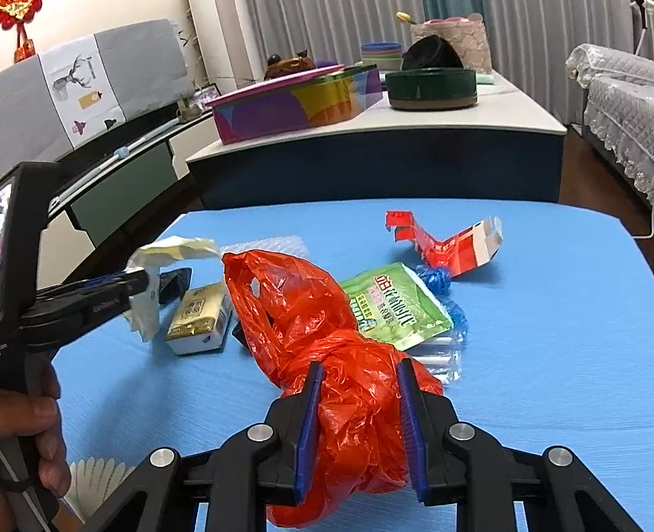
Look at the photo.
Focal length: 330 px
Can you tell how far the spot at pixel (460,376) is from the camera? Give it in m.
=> 0.196
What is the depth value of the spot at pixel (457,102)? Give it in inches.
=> 15.9
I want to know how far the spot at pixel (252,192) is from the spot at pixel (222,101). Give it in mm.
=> 164
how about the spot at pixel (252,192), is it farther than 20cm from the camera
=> Yes.
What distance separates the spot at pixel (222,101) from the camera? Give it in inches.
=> 18.4
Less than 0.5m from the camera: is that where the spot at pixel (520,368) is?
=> Yes.
